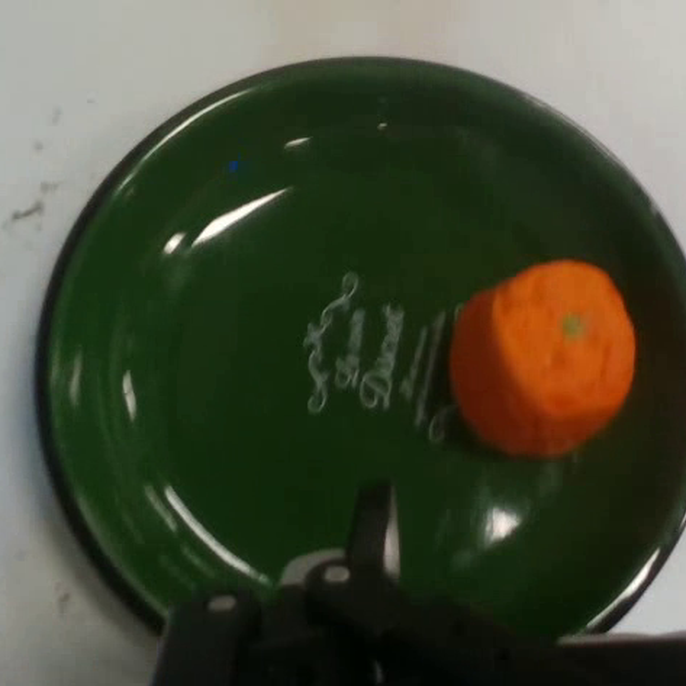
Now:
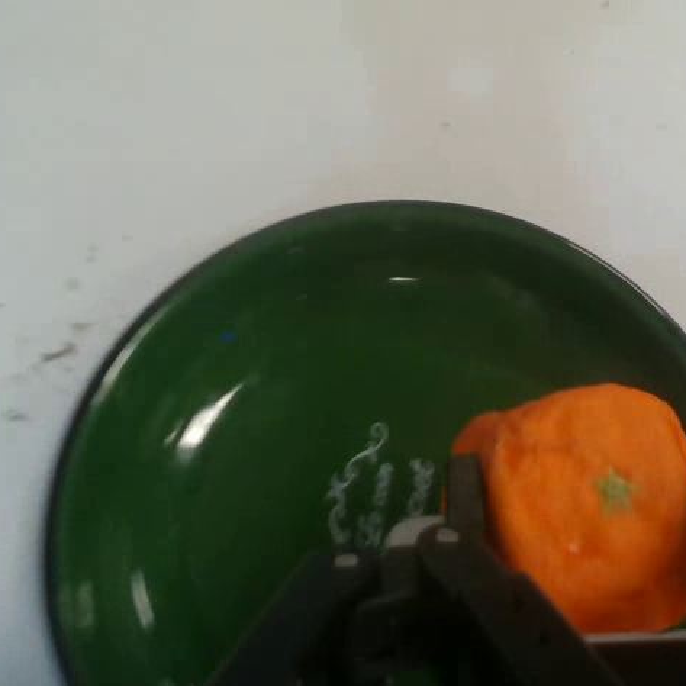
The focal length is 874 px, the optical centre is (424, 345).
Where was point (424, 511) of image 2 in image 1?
[397, 351]
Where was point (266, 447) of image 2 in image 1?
[242, 298]
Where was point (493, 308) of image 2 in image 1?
[453, 166]
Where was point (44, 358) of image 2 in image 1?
[13, 217]
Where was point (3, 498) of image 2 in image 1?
out of view
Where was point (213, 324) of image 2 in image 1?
[186, 178]
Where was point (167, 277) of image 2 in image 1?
[132, 139]
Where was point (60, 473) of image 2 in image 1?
[47, 314]
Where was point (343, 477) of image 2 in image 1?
[318, 325]
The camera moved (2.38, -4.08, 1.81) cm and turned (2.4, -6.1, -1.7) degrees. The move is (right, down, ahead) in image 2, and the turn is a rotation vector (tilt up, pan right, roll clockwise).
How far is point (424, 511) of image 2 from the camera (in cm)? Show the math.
In image 1: (397, 351)
Lens distortion: small
Corrected for the turn = (397, 351) rotated by (-2.4, 6.1, 1.7) degrees = (489, 388)
Disparity in y = 388 - 511 = -123 px
Pixels from centre = 388 - 345 = 43 px
Depth = (focal length × move down - pixels from centre × move ahead) / disparity = (874 × (-4.08) - 43 × 1.81) / (-123) = (-3565.92 - 77.83) / (-123) = -3643.75 / (-123) = 29.6 cm
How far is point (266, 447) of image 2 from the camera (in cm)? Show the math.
In image 1: (242, 298)
Lens distortion: small
Corrected for the turn = (242, 298) rotated by (-2.4, 6.1, 1.7) degrees = (338, 331)
Disparity in y = 331 - 447 = -116 px
Pixels from centre = 331 - 345 = -14 px
Depth = (focal length × move down - pixels from centre × move ahead) / disparity = (874 × (-4.08) - (-14) × 1.81) / (-116) = (-3565.92 - (-25.34)) / (-116) = -3540.58 / (-116) = 30.5 cm
